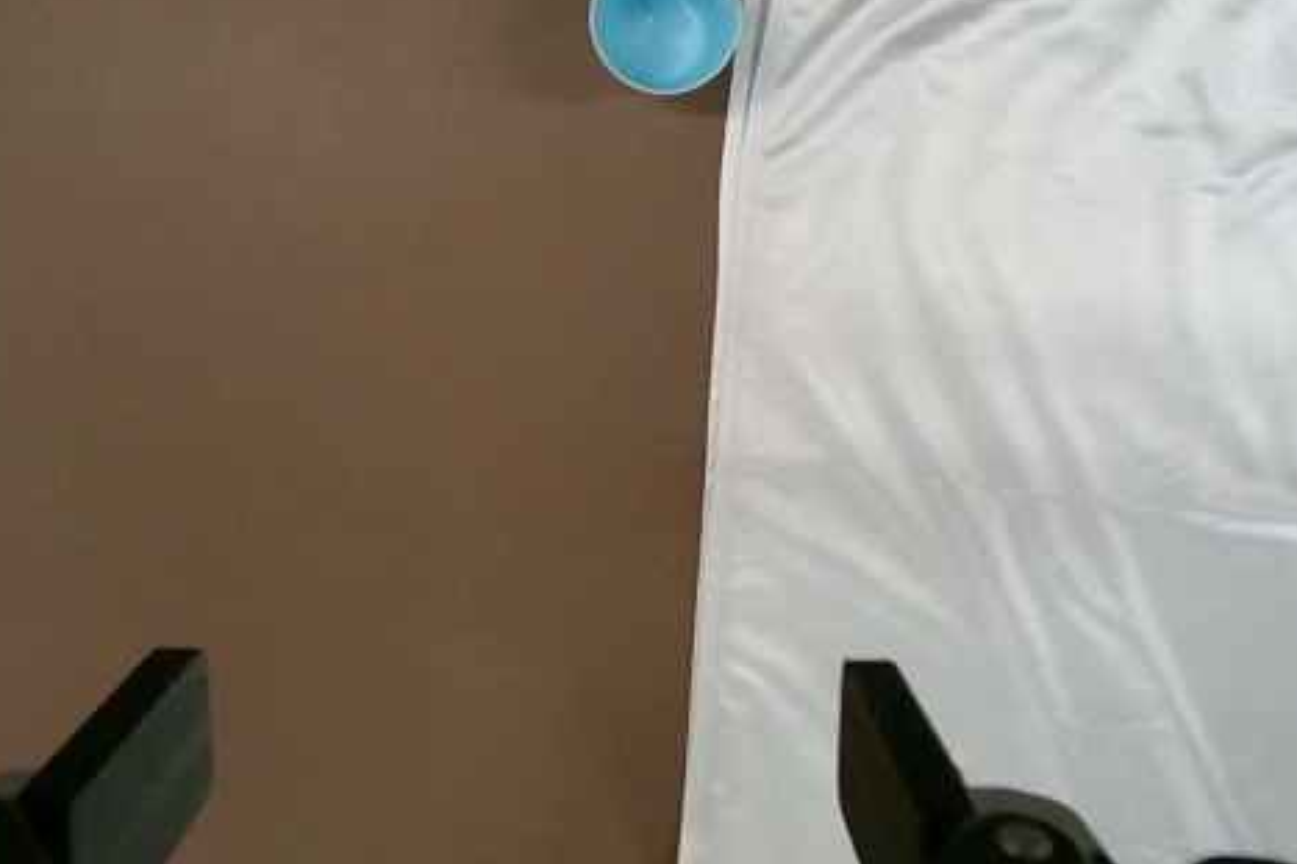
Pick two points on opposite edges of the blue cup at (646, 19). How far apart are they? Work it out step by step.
Real span ~ 8.1 cm
Endpoints: (590, 19), (740, 19)
Apparent span = 740 - 590 = 150 px
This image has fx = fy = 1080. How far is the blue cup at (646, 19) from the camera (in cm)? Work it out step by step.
Depth = focal length * real span / apparent span = 1080 * 8.1 / 150 = 58.3 cm
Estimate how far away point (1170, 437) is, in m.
0.65
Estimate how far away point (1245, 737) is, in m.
0.67
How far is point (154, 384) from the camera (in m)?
0.66
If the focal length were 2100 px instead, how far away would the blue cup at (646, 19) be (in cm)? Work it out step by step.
Depth = focal length * real span / apparent span = 2100 * 8.1 / 150 = 113.4 cm
